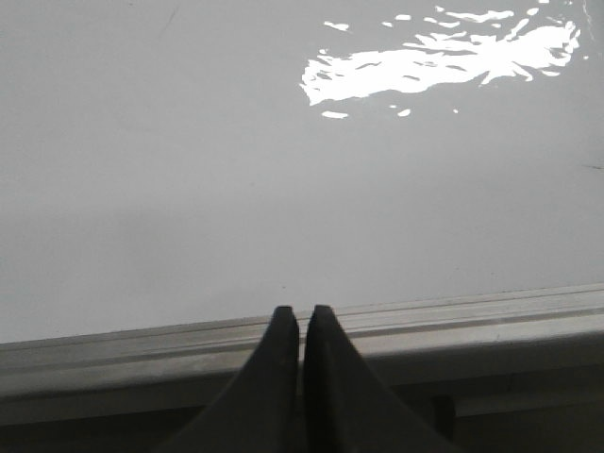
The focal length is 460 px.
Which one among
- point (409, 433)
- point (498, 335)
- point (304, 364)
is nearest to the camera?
point (409, 433)

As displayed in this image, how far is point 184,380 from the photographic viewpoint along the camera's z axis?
0.15m

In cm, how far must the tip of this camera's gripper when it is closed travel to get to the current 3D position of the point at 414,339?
6.5

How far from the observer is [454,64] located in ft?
0.67

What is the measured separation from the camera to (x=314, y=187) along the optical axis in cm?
19.4

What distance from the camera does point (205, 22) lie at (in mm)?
211

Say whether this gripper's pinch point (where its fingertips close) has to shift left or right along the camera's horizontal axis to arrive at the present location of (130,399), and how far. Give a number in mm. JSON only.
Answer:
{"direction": "left", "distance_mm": 57}

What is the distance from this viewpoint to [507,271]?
0.18 metres

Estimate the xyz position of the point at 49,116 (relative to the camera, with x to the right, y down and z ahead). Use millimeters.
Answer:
(-109, -39, 202)

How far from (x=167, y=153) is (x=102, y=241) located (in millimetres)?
44

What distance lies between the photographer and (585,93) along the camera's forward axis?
0.659ft

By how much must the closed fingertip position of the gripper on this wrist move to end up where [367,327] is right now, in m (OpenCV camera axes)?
(0.024, 0.010, 0.052)

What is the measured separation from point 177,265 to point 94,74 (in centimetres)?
9.4

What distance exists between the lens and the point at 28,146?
7.85 inches

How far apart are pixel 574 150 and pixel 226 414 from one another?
0.18m

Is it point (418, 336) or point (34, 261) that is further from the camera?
point (34, 261)

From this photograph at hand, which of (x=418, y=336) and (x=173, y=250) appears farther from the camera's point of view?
(x=173, y=250)

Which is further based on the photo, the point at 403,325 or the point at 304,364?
the point at 403,325

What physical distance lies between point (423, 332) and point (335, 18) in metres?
0.14

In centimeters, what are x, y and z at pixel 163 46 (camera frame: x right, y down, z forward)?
(-6.2, -7.2, 20.8)

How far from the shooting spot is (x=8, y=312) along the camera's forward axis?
183 mm

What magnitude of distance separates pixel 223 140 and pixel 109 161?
48mm

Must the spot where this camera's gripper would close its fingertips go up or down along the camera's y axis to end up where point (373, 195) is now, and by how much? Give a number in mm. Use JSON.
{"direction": "up", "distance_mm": 38}

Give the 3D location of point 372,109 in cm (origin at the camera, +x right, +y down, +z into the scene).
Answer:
(3.0, -4.2, 20.1)

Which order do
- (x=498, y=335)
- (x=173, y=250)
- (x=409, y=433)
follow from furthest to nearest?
(x=173, y=250) > (x=498, y=335) > (x=409, y=433)

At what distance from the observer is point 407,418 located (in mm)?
70

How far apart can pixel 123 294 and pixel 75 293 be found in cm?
1.9
